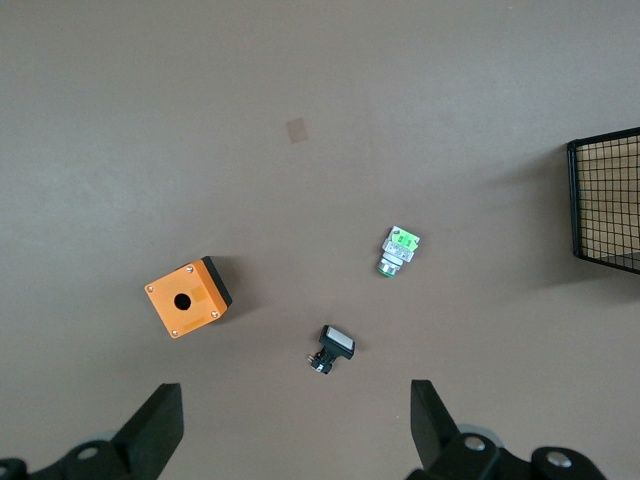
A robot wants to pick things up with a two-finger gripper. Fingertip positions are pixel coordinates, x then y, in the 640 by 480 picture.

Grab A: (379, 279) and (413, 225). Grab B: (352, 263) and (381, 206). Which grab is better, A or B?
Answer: A

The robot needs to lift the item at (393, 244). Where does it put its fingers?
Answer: [[374, 241], [413, 261]]

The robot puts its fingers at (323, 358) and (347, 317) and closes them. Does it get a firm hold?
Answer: Yes

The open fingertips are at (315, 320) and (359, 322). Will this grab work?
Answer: No

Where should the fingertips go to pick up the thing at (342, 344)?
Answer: [[315, 338], [358, 339]]

